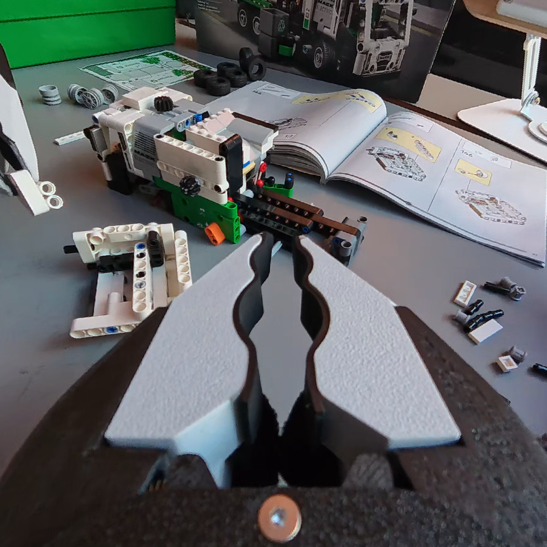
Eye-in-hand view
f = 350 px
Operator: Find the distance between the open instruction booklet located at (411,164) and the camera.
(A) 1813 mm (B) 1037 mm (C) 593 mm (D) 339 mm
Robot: (D)
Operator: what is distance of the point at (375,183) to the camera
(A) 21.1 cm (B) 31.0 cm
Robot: (B)
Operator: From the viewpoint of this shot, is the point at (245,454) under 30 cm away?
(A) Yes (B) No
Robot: (A)
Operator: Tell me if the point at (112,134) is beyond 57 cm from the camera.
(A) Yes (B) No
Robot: (B)
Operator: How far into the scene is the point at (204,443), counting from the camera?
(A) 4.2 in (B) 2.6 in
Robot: (B)
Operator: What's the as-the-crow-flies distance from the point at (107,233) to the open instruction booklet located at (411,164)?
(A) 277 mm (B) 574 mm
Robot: (A)
